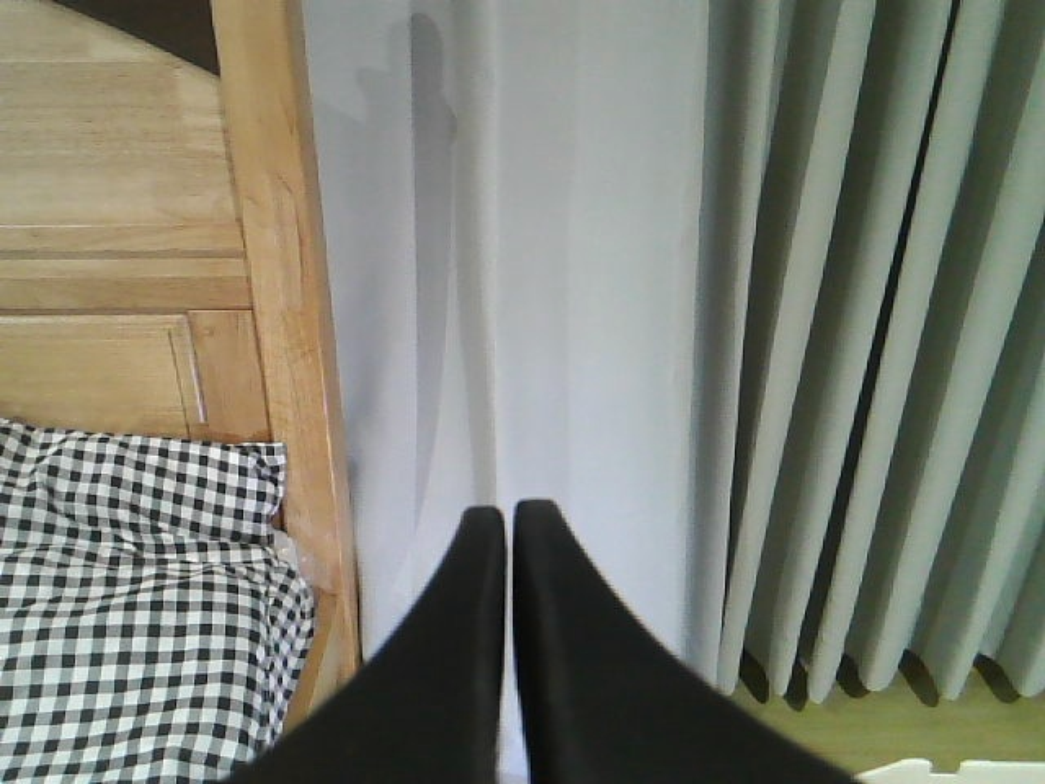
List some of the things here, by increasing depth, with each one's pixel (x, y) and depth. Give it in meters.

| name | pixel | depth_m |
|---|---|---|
| black white checkered cloth | [152, 628] | 0.669 |
| wooden bed frame | [162, 249] | 0.767 |
| white curtain | [511, 190] | 0.822 |

